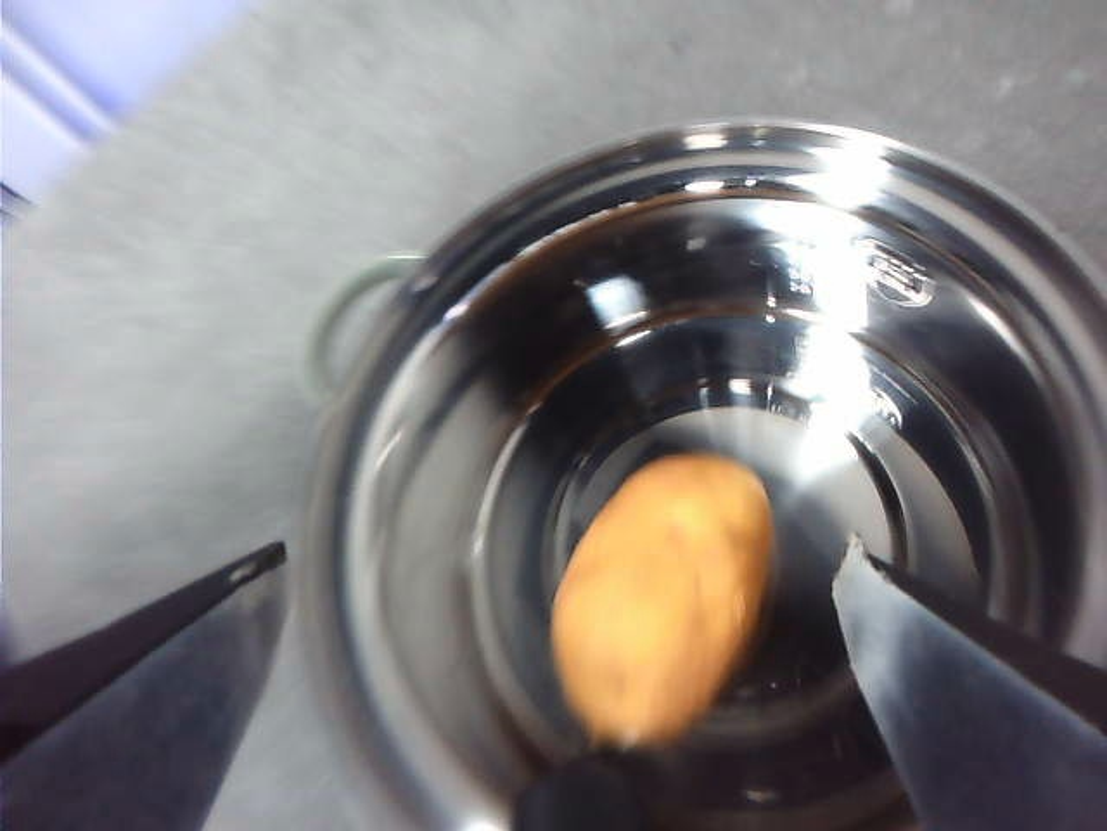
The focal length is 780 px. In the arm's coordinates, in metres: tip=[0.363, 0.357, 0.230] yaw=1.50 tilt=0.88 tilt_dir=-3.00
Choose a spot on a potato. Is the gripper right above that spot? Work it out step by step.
Potato: at (663, 589)
Going straight down, the gripper lands at: (650, 667)
Offset right in the image ≈ 0.006 m
Offset up in the image ≈ 0.020 m
Image right, in the arm's axes = (cos(yaw), sin(yaw)) = (cos(1.50), sin(1.50)) = (0.071, 0.997)
Image up, in the arm's axes = (-sin(yaw), cos(yaw)) = (-0.997, 0.071)
Move = offset right * image right + offset up * image up = 0.006 * (0.071, 0.997) + 0.020 * (-0.997, 0.071) = (-0.020, 0.007) m
Goal = tip + move = (0.363, 0.357) + (-0.020, 0.007) = (0.343, 0.364) m
Length of the move = sqrt((-0.020)^2 + 0.007^2) = 0.021 m
Lined up (within 0.02 m)? 0.021 >= 0.02, so no
